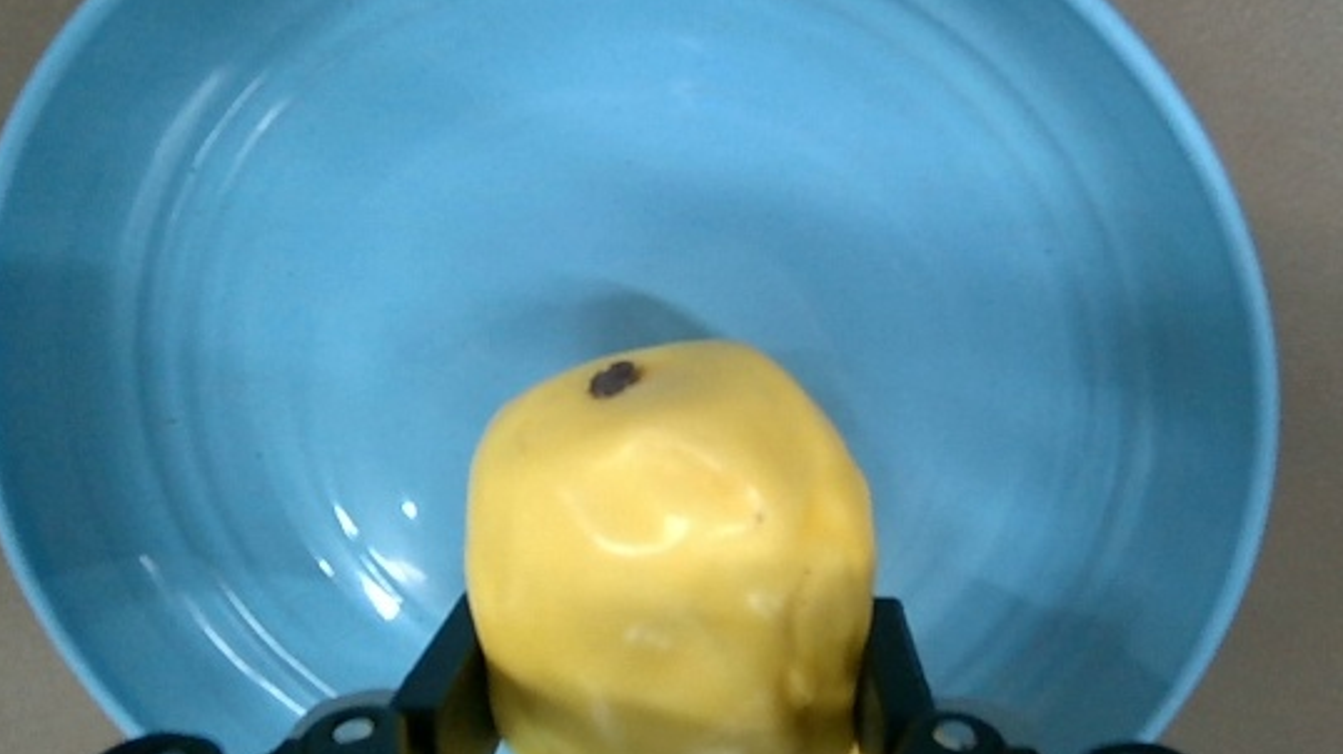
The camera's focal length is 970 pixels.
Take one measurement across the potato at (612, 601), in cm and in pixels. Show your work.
Physical size ~ 5.6 cm
Endpoints: (470, 601), (872, 601)
Size in pixels = 872 - 470 = 402 px
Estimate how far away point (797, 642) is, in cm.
12.6
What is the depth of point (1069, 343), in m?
0.153
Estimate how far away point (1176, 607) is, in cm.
15.3
